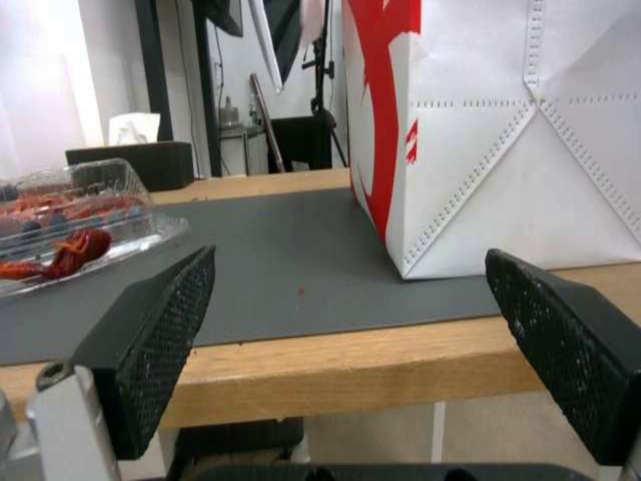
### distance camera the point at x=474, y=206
23.3cm

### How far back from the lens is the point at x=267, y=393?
17.5cm

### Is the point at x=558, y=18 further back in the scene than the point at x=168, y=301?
Yes

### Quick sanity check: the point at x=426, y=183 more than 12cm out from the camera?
Yes

